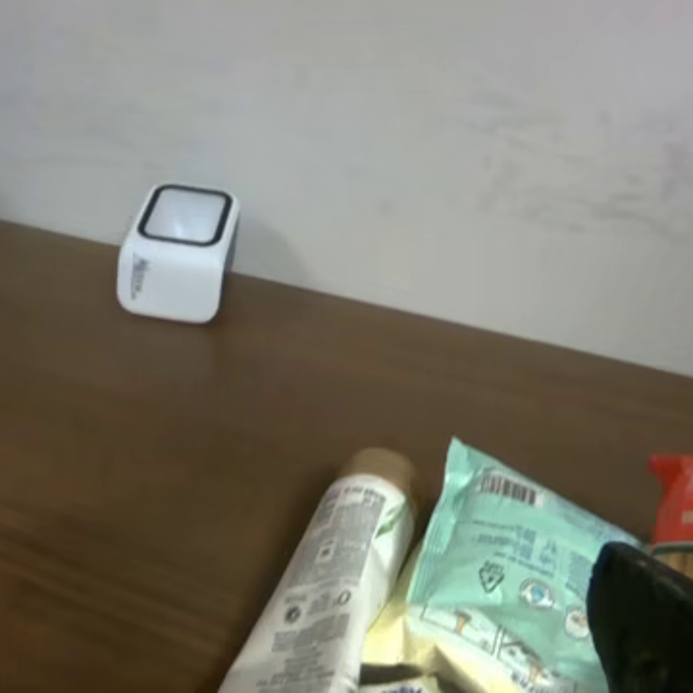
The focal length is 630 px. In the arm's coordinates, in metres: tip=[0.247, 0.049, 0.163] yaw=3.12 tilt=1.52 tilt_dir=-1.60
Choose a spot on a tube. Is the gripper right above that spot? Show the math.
Tube: at (297, 657)
Where the gripper would land: below the image
Error right in the image ≈ 0.023 m
Error up in the image ≈ 0.089 m
Image right, in the arm's axes = (cos(yaw), sin(yaw)) = (cos(3.12), sin(3.12)) = (-1.000, 0.022)
Image up, in the arm's axes = (-sin(yaw), cos(yaw)) = (-0.022, -1.000)
Move = error right × image right + error up × image up = 0.023 × (-1.000, 0.022) + 0.089 × (-0.022, -1.000) = (-0.025, -0.088) m
Target = tip + move = (0.247, 0.049) + (-0.025, -0.088) = (0.222, -0.039) m
Length of the move = √((-0.025)² + (-0.088)²) = 0.091 m
Lined up (within 0.02 m)? 0.091 ≥ 0.02, so no
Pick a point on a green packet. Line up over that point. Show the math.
Green packet: at (514, 541)
Where the gripper would land: below the image
Error right in the image ≈ 0.106 m
Error up in the image ≈ 0.118 m
Image right, in the arm's axes = (cos(yaw), sin(yaw)) = (cos(3.12), sin(3.12)) = (-1.000, 0.022)
Image up, in the arm's axes = (-sin(yaw), cos(yaw)) = (-0.022, -1.000)
Move = error right × image right + error up × image up = 0.106 × (-1.000, 0.022) + 0.118 × (-0.022, -1.000) = (-0.109, -0.116) m
Target = tip + move = (0.247, 0.049) + (-0.109, -0.116) = (0.138, -0.067) m
Length of the move = √((-0.109)² + (-0.116)²) = 0.159 m
Lined up already (within 0.02 m)? 0.159 ≥ 0.02, so no
